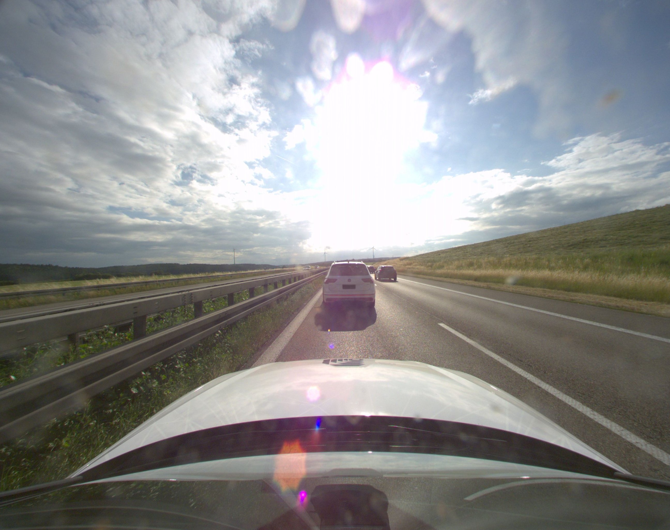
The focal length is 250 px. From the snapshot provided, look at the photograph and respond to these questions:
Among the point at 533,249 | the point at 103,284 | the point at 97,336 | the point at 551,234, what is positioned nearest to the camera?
the point at 97,336

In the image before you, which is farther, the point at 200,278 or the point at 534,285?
the point at 200,278

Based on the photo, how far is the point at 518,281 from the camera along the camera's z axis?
1766cm

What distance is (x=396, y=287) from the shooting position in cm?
1626

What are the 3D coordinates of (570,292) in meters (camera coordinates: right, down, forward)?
(12.14, 1.49, 13.19)

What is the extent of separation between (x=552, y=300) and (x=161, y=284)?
2754 centimetres

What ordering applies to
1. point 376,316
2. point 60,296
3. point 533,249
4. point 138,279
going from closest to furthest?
point 376,316 < point 60,296 < point 138,279 < point 533,249

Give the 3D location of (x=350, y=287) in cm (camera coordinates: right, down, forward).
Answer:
(34, 75, 804)

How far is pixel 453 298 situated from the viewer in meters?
11.0

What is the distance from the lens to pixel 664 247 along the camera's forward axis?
1042 inches

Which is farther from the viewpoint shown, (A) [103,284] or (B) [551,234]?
(B) [551,234]

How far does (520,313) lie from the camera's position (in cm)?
763

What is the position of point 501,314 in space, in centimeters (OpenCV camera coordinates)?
(475, 148, 735)

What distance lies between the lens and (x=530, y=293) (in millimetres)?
12635

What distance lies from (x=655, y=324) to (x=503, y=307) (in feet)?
10.7

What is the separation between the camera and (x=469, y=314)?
7359 millimetres

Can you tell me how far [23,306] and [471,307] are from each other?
2041 centimetres

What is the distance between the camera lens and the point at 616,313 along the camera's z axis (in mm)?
7682

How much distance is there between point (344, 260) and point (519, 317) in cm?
575

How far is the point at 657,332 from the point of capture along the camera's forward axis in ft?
17.7

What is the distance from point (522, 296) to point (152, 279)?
95.2 ft

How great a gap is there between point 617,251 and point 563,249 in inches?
686
